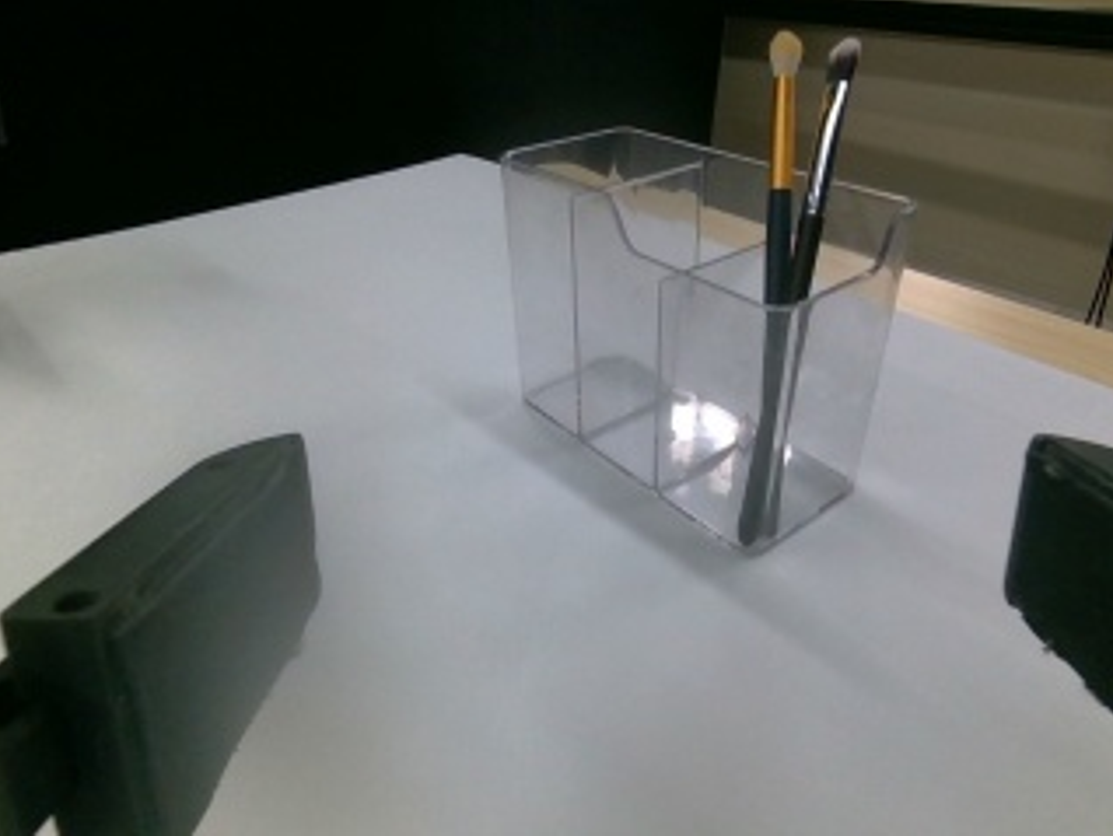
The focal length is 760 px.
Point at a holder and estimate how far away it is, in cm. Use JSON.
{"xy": [712, 386], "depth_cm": 21.6}
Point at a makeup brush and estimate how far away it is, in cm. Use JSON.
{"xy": [845, 54], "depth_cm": 22.2}
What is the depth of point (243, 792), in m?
0.174
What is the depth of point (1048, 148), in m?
1.250
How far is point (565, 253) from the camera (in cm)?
24.9
